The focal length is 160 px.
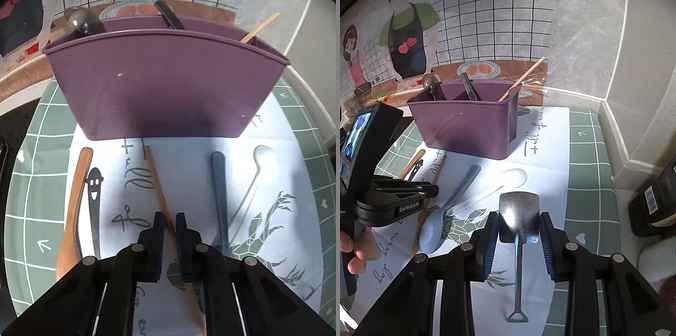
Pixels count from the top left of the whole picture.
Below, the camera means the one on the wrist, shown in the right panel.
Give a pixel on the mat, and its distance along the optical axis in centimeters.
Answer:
(587,160), 24.1 centimeters

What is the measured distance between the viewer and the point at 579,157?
0.822ft

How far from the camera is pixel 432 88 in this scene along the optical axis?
258mm

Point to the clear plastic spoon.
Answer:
(509, 178)

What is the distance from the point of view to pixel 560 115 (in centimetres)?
32.9

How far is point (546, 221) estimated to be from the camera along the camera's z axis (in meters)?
0.101

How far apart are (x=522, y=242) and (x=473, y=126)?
0.575 feet

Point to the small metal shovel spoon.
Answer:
[519,207]

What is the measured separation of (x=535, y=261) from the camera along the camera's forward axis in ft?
0.545

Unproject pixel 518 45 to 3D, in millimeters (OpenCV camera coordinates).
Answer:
(17, -267, 270)

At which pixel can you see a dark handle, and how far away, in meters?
(468,87), 0.246 meters

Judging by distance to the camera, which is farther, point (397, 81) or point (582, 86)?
point (397, 81)

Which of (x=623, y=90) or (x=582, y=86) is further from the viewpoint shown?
(x=582, y=86)

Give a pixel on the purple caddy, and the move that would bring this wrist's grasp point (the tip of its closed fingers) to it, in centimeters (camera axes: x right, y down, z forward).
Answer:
(468, 124), offset (-6.9, -10.6, 9.6)

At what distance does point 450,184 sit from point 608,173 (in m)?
0.252

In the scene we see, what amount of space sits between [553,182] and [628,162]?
0.124m

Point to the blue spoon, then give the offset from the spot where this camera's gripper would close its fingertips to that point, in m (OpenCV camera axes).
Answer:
[431, 232], offset (-0.113, 0.041, 0.053)

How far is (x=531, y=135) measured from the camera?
0.998ft

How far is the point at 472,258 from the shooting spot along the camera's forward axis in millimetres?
71

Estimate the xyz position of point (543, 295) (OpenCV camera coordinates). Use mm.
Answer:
(38, 146, 136)

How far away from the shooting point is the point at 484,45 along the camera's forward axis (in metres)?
0.284

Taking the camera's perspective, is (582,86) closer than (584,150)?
No

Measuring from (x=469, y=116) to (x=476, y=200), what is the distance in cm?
12.0
